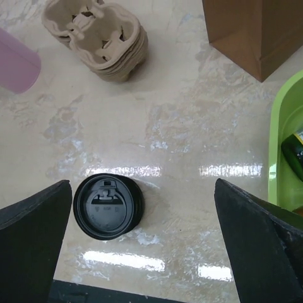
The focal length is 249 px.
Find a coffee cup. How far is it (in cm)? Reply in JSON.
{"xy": [108, 206], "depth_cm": 35.5}
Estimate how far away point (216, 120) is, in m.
0.375
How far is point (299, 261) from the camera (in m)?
0.068
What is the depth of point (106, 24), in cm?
41.3
